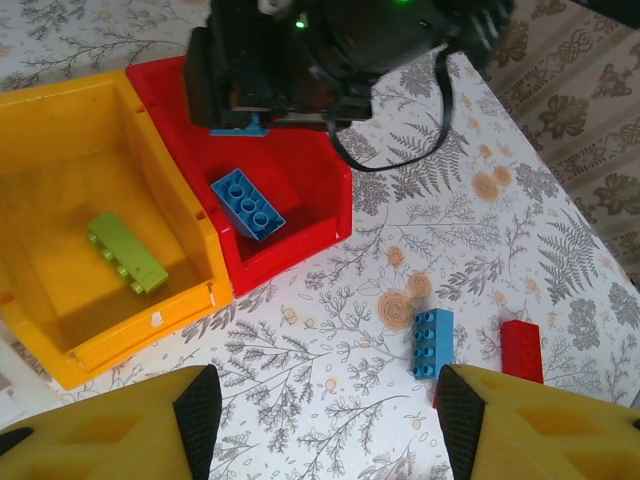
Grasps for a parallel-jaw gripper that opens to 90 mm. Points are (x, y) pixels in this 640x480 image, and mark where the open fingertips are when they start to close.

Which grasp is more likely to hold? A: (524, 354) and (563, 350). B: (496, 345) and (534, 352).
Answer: B

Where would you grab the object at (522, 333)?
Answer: [[508, 314], [519, 385]]

